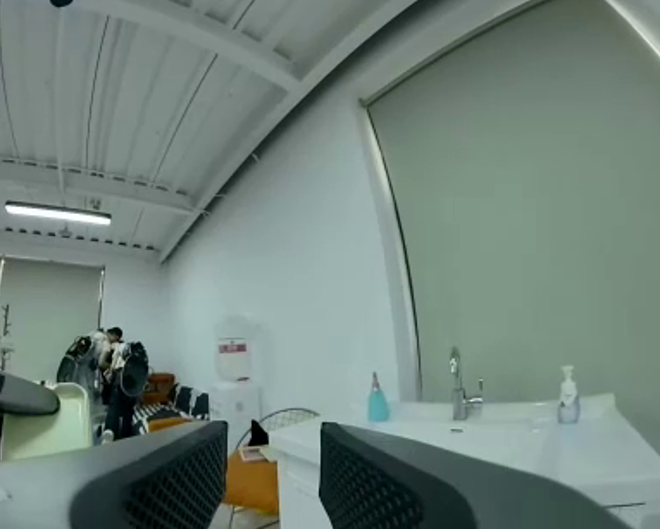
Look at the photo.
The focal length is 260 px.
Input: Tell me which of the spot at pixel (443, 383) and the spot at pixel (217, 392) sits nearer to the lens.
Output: spot at pixel (443, 383)
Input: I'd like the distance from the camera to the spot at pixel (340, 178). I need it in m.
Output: 1.47
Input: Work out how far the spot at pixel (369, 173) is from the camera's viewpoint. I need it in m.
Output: 1.35
